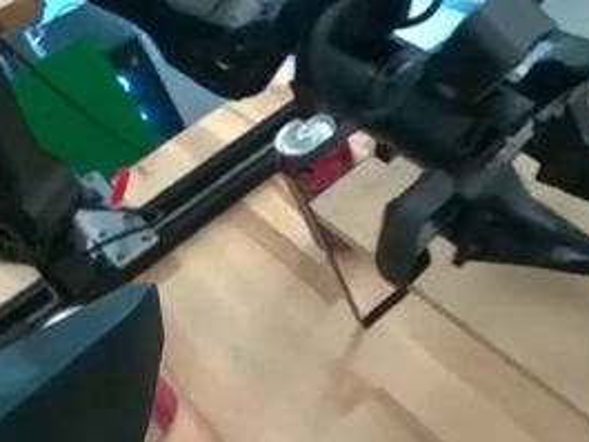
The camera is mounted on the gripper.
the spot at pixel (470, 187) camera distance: 33 centimetres
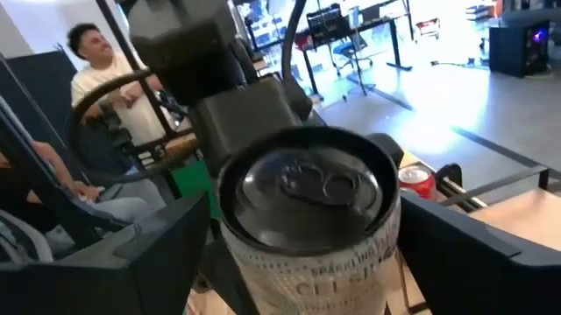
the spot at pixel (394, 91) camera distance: 353 centimetres
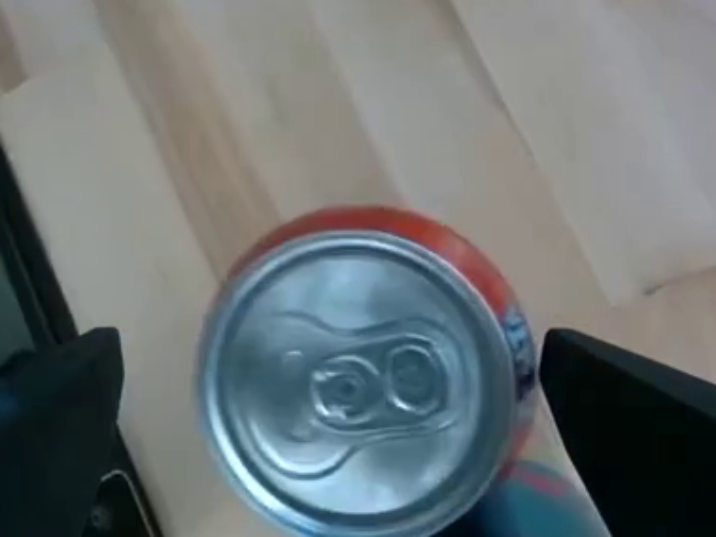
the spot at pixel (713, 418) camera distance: 8 centimetres
